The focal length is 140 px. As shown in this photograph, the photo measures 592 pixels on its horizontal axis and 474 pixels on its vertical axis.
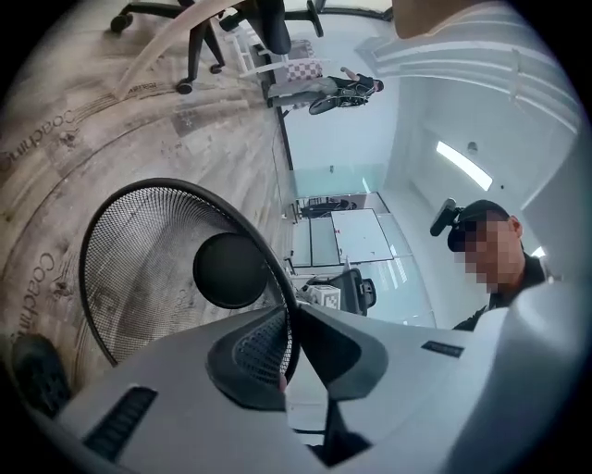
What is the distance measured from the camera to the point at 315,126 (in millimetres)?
2470

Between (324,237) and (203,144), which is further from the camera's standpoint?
(324,237)

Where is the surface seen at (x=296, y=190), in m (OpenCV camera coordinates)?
(0.119, -1.286, 3.674)

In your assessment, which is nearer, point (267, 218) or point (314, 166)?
point (267, 218)

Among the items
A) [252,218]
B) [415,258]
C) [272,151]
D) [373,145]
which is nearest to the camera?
[252,218]

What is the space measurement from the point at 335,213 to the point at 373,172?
5.784 feet

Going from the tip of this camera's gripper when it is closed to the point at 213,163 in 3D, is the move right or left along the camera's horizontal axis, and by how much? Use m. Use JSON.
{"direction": "left", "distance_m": 0.402}

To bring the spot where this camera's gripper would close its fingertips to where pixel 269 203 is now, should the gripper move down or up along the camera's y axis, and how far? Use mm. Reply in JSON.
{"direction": "up", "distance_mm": 439}

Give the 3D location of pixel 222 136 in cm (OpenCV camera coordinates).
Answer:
(-40.3, -58.7, 65.7)

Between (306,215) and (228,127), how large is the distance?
302.8 cm

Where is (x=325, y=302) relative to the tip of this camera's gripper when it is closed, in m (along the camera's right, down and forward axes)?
(0.072, 0.103, 0.205)

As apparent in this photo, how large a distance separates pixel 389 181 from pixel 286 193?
3008 mm

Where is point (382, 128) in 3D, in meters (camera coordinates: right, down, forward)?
(2.005, -2.429, 2.302)

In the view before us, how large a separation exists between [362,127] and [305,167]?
62.42 inches

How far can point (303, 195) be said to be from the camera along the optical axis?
378.6cm

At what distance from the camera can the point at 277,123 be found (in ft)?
7.42

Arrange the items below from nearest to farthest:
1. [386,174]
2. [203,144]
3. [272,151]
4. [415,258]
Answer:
[203,144], [272,151], [415,258], [386,174]

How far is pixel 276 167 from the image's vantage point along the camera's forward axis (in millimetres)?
1935

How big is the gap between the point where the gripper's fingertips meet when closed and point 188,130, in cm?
72.9

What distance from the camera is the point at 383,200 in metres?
3.23

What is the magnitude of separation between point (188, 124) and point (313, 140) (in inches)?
117.21

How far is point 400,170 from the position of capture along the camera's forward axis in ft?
9.78

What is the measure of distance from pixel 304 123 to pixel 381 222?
272.2cm

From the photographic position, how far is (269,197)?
5.072ft

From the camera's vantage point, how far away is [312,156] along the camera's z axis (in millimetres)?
2990

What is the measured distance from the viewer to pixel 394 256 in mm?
2262
